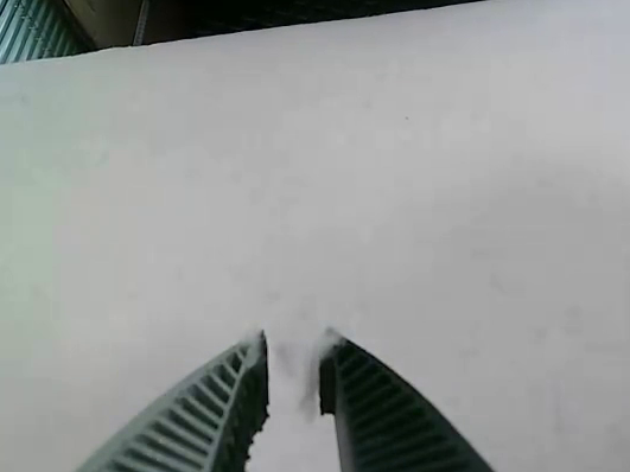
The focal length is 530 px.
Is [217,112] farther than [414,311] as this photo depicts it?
Yes

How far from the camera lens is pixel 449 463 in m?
0.085

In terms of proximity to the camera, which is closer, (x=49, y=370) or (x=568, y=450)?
(x=568, y=450)

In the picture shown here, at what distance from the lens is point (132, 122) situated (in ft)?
0.980

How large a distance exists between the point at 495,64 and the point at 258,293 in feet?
0.587

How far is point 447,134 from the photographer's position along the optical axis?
26.8 centimetres

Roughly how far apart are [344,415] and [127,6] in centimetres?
134.9

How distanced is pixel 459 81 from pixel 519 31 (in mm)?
50

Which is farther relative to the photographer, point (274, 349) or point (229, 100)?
point (229, 100)

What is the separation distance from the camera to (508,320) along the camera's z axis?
210 mm

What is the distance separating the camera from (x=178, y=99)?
306 millimetres

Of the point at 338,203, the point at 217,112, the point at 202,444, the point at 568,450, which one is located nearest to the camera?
the point at 202,444

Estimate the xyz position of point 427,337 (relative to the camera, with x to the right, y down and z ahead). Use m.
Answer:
(0.044, 0.040, 0.210)

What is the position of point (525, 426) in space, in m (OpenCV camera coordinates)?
(0.073, 0.066, 0.187)

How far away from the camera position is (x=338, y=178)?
26.0cm

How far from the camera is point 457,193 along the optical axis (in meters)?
0.248

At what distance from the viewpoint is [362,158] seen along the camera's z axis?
26.6 centimetres

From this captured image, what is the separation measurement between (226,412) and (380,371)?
0.108 feet

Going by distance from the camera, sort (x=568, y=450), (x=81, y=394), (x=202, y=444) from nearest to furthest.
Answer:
(x=202, y=444) → (x=568, y=450) → (x=81, y=394)

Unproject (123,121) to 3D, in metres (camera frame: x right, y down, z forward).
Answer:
(-0.107, -0.064, 0.300)

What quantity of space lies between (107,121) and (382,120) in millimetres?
154

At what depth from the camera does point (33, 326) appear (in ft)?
0.756

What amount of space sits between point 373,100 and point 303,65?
0.166ft
